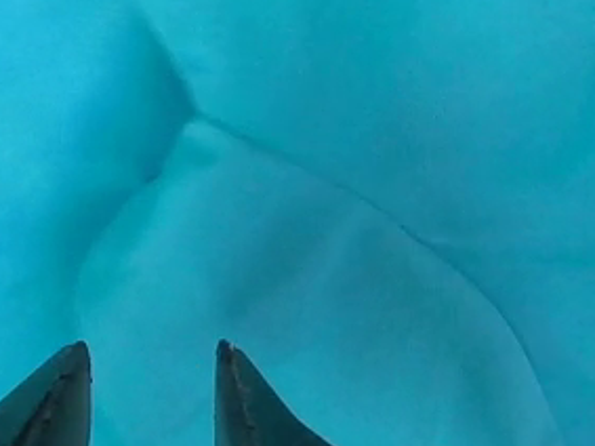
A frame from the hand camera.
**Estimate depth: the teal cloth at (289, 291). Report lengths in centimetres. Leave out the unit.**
21.6

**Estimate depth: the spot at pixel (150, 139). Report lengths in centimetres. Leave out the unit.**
20.4

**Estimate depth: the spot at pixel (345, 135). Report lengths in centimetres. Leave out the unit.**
20.4

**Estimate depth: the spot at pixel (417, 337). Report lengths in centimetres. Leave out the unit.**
23.6

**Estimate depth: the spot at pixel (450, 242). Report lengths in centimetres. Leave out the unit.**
22.1

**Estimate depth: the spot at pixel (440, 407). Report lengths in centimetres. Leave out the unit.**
25.3

